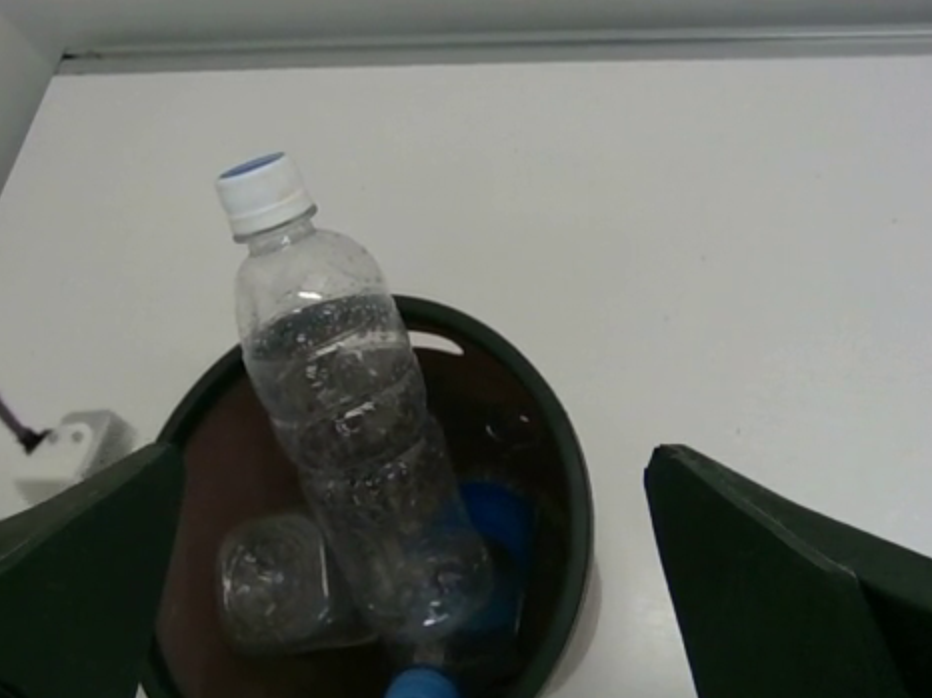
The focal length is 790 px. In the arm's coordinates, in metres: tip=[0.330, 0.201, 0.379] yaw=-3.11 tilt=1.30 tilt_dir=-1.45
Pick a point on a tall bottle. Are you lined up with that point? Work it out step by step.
Tall bottle: pixel (329, 361)
Spot straight below the gripper: (607, 633)
Error right in the image ≈ -0.065 m
Error up in the image ≈ 0.074 m
Image right, in the arm's axes = (cos(yaw), sin(yaw)) = (cos(-3.11), sin(-3.11)) = (-1.000, -0.032)
Image up, in the arm's axes = (-sin(yaw), cos(yaw)) = (0.032, -1.000)
Move = error right · image right + error up · image up = -0.065 · (-1.000, -0.032) + 0.074 · (0.032, -1.000) = (0.067, -0.072) m
Goal = tip + move = (0.330, 0.201) + (0.067, -0.072) = (0.397, 0.129) m
Length of the move = √(0.067² + (-0.072)²) = 0.098 m
Lined up (within 0.02 m)? 0.098 ≥ 0.02, so no
